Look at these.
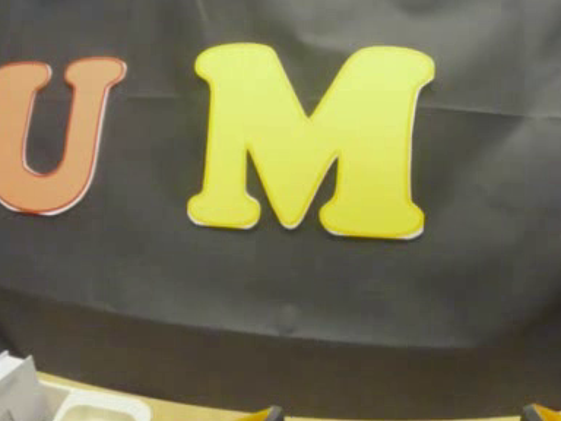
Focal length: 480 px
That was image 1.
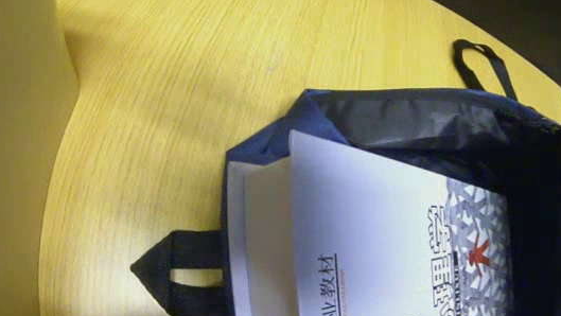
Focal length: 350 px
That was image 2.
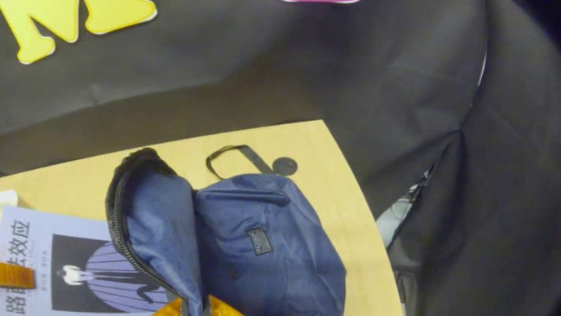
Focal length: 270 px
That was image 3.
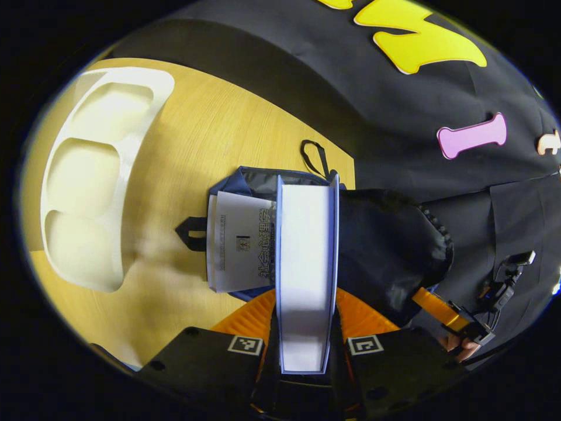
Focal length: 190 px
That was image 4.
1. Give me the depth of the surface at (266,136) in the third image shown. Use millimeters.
678mm
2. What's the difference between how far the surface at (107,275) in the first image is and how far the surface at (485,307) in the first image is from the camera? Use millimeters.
132mm
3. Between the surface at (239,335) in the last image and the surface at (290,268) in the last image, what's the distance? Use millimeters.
59mm
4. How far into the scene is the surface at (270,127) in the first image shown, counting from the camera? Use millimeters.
742mm
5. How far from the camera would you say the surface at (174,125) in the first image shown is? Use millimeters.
786mm
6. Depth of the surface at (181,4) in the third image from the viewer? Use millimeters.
430mm
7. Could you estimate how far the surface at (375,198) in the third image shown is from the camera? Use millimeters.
1004mm
